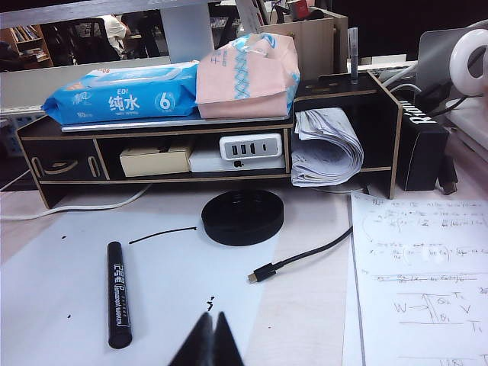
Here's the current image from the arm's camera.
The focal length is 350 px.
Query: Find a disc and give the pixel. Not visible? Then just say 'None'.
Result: 242,217
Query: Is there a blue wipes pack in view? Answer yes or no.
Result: yes
